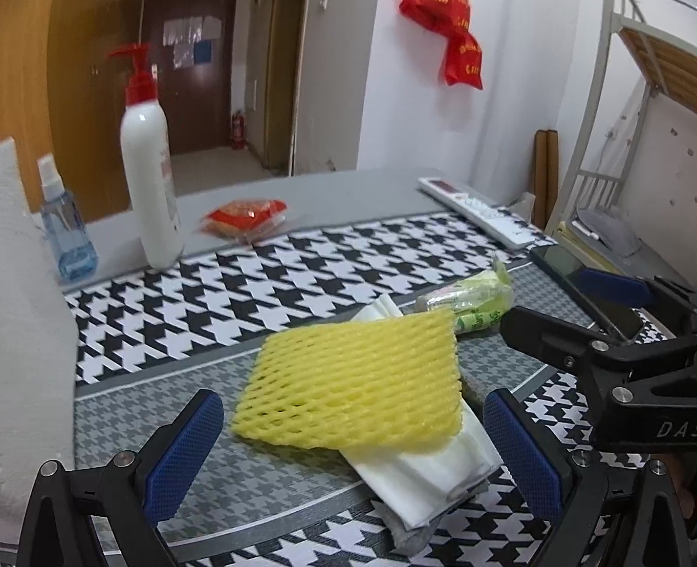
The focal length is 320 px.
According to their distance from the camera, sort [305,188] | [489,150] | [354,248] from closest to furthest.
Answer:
[354,248] → [305,188] → [489,150]

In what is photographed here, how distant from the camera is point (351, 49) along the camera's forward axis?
1114 mm

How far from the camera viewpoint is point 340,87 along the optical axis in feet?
4.20

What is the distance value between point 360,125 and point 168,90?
9.191ft

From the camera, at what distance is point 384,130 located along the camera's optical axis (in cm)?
126.8

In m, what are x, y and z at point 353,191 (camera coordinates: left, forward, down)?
(-0.007, 0.416, -0.125)

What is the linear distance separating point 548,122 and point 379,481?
2.44 metres

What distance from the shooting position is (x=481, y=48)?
115.3 cm

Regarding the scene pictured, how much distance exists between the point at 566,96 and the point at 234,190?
7.985ft

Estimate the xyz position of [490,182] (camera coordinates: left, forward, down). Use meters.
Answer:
(-0.895, 1.787, -0.649)

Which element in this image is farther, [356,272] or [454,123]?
[454,123]

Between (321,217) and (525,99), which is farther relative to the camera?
(525,99)

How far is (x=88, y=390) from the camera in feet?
0.49

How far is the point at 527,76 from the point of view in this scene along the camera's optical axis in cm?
137.0

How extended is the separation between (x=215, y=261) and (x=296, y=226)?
97 millimetres

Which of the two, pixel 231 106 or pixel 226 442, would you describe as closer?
pixel 226 442

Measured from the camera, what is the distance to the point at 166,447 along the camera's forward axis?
69mm

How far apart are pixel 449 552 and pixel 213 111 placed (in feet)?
12.70

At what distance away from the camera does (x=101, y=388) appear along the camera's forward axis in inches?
6.01

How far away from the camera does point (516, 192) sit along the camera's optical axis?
197.4cm

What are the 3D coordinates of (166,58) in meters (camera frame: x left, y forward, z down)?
(1.936, 2.290, -2.421)

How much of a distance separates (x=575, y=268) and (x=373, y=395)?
1.066ft

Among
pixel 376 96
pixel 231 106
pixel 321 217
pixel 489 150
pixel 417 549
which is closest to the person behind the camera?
pixel 417 549
